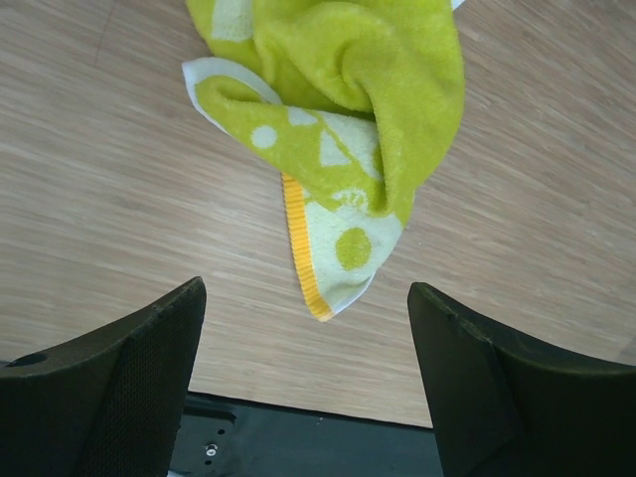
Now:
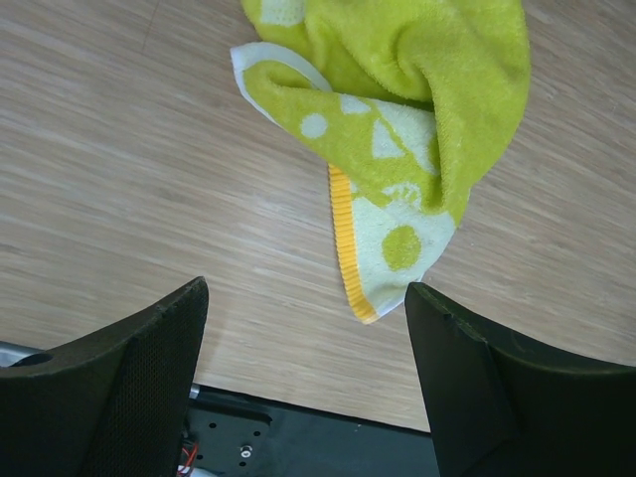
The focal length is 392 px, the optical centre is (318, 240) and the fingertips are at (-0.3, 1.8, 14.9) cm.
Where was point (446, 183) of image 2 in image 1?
[389, 188]
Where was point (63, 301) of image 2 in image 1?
[19, 310]
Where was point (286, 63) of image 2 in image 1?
[236, 77]
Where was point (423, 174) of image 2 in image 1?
[369, 180]
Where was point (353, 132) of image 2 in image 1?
[301, 142]
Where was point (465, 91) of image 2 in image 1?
[403, 105]
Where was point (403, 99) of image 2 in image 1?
[349, 111]
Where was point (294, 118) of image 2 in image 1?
[245, 130]
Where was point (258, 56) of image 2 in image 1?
[209, 71]
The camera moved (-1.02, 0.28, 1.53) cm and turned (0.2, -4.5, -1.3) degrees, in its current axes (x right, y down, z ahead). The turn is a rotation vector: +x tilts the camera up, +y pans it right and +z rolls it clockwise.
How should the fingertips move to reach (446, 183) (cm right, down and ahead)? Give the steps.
Match in image 1: (389, 188)
Lens distortion: small
Corrected for the turn = (389, 188) rotated by (-0.2, 4.5, 1.3) degrees = (422, 190)
Parallax in x = 422 - 446 = -24 px
Pixels from centre = 422 - 318 = 104 px
Depth = (focal length × move right - pixels from centre × move ahead) / parallax = (392 × (-1.02) - 104 × 1.53) / (-24) = (-399.84 - 159.12) / (-24) = -558.96 / (-24) = 23.3 cm
Right of the camera = (x - centre x) × depth / focal length = (446 - 318) × 23.3 / 392 = 7.6 cm
Down from the camera = (y - centre y) × depth / focal length = (183 - 240) × 23.3 / 392 = -3.4 cm
Offset = (right, down, depth) - fingertips = (7.6, -3.4, 23.3) - (-0.3, 1.8, 14.9) = (7.9, -5.2, 8.4) cm
Between the fingers? no
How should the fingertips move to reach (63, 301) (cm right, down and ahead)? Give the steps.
Match in image 1: (19, 310)
Lens distortion: small
Corrected for the turn = (19, 310) rotated by (-0.2, 4.5, 1.3) degrees = (63, 301)
Parallax in x = 63 - 63 = 0 px, too small to triangulate
Estimated depth ≈ 28.2 cm
Right of the camera ≈ -18.7 cm
Down from the camera ≈ 4.4 cm
Offset = (right, down, depth) - fingertips = (-18.7, 4.4, 28.2) - (-0.3, 1.8, 14.9) = (-18.4, 2.6, 13.3) cm
Between the fingers? no
